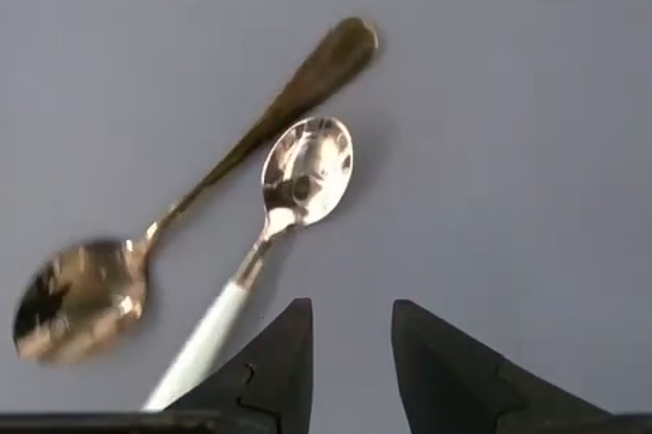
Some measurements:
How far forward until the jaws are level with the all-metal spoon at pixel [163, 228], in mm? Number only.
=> 67
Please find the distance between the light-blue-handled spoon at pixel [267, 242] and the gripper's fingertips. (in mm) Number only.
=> 68
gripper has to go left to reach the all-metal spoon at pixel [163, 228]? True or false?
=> true
